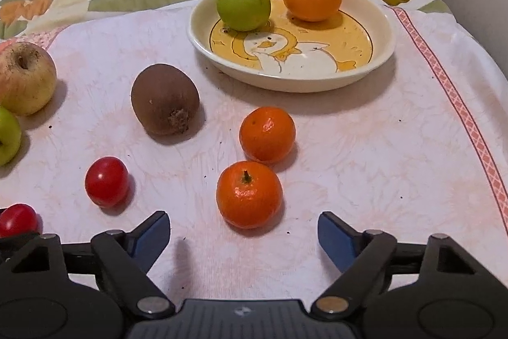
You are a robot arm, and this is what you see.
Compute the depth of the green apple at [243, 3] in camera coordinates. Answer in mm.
263
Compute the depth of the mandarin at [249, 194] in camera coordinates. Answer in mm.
163
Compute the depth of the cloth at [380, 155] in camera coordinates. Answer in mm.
206
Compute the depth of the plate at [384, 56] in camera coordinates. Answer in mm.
219
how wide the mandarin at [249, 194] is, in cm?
3.8
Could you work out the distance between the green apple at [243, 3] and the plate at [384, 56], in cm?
13.5
